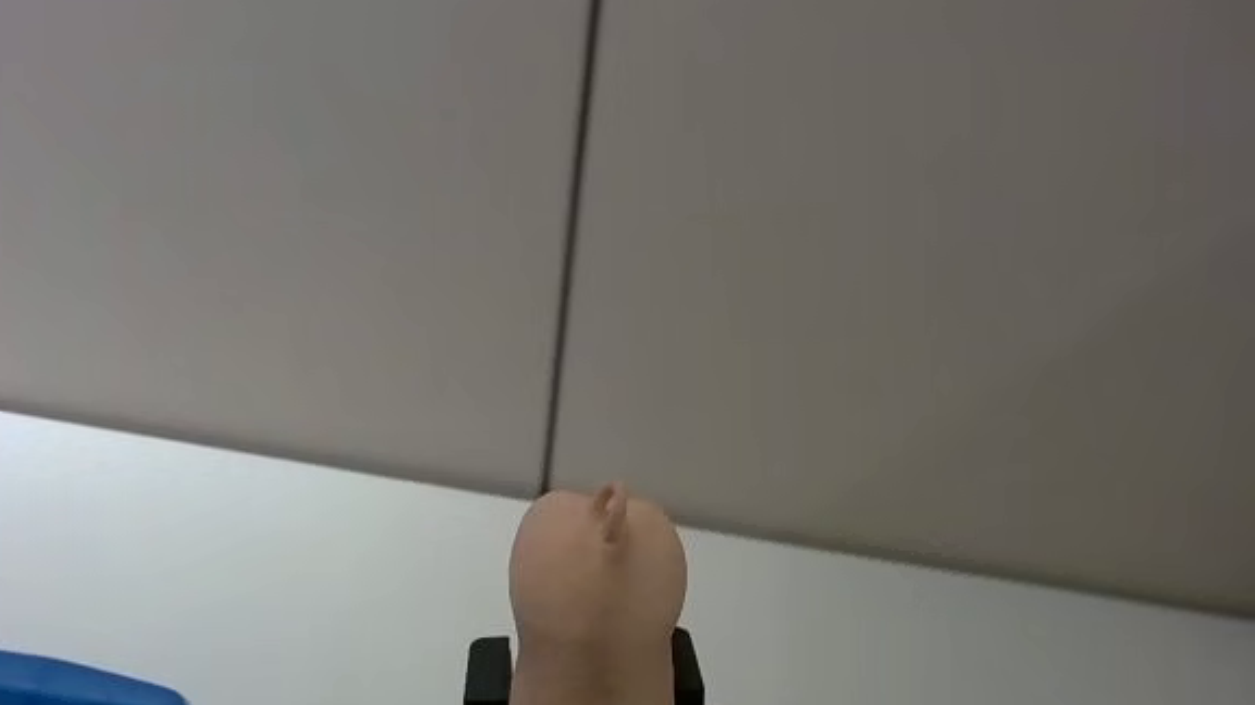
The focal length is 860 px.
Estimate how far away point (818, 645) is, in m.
0.41
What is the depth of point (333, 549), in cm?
43.9
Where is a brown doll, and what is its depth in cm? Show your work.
Position in the image: (594, 560)
Edge pixels: (516, 664), (671, 664)
Size in the image = 671 - 516 = 155 px
Actual size ≈ 2.7 cm
Depth = focal length × actual size / size in the image = 860 × 2.7 / 155 = 15.0 cm
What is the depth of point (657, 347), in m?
0.44
